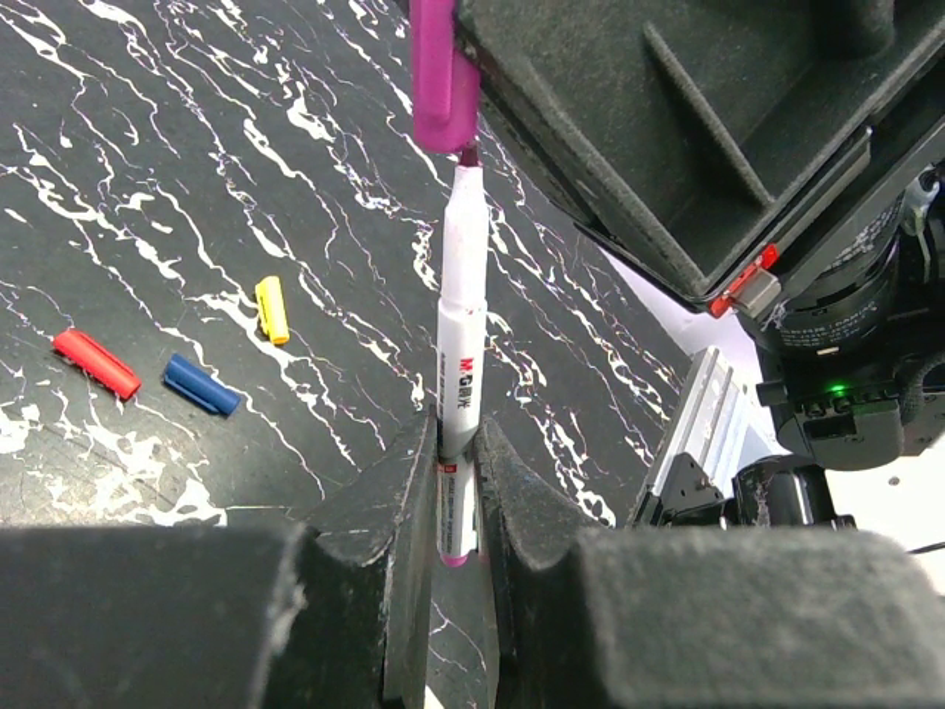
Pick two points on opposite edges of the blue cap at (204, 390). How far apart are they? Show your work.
Real size ~ 4.0 cm
Edge pixels: (167, 366), (234, 409)
Size in the image = sqrt((234 - 167)**2 + (409 - 366)**2) = 80 px
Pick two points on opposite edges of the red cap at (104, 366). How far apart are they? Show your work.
Real size ~ 4.3 cm
Edge pixels: (61, 334), (136, 390)
Size in the image = sqrt((136 - 61)**2 + (390 - 334)**2) = 94 px
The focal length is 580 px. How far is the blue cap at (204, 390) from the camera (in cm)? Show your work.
Distance from the camera = focal length * real size / size in the image = 580 * 4.0 / 80 = 29.0 cm
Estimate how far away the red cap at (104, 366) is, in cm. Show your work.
Distance from the camera = focal length * real size / size in the image = 580 * 4.3 / 94 = 26.5 cm
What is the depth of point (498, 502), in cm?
9.2
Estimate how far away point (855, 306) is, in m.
0.193
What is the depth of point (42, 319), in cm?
27.9
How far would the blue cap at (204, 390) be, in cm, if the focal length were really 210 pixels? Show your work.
Distance from the camera = focal length * real size / size in the image = 210 * 4.0 / 80 = 10.5 cm
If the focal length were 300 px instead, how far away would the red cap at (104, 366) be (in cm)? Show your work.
Distance from the camera = focal length * real size / size in the image = 300 * 4.3 / 94 = 13.7 cm
